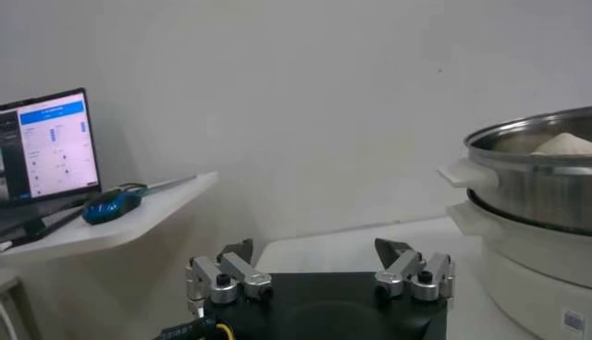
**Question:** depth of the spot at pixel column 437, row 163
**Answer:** 67.5 cm

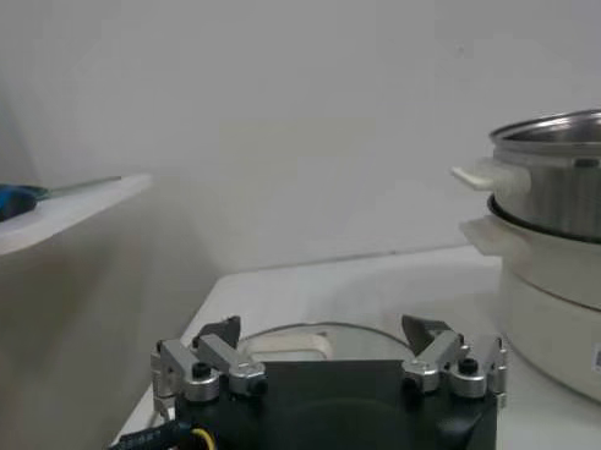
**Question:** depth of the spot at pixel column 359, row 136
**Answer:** 67.2 cm

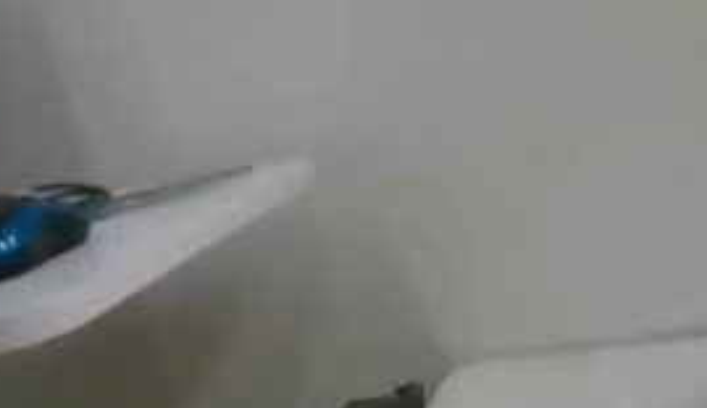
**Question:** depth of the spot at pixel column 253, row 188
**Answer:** 62.4 cm

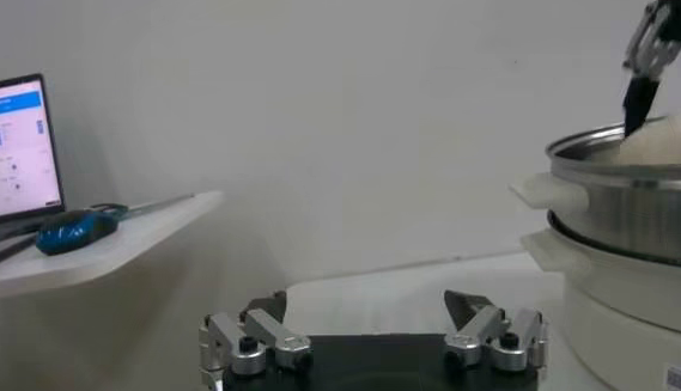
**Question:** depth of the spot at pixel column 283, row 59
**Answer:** 67.7 cm

